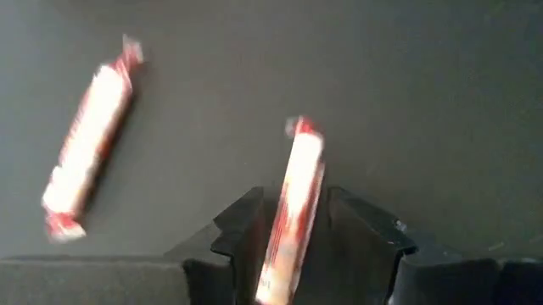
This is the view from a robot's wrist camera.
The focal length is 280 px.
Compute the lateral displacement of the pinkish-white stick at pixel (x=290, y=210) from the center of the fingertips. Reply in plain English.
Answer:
Should be 0.004 m to the left.
